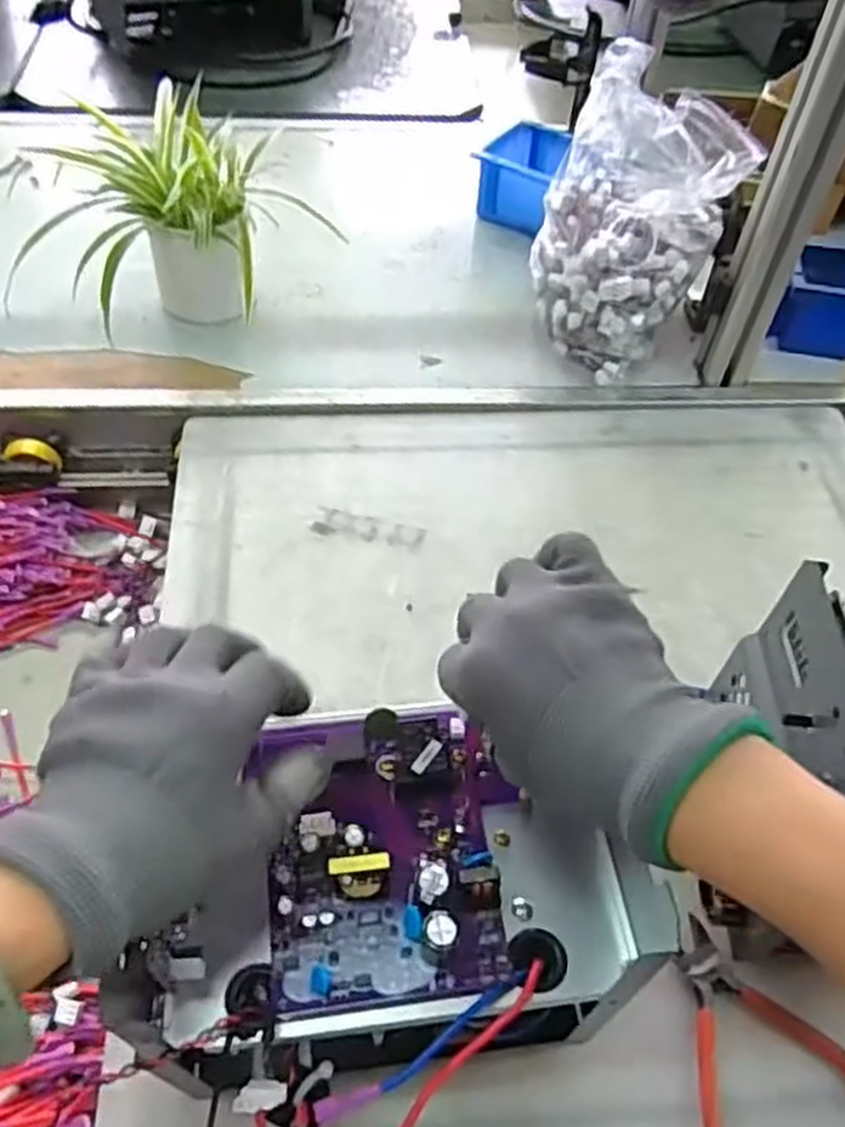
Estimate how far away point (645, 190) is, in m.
0.694
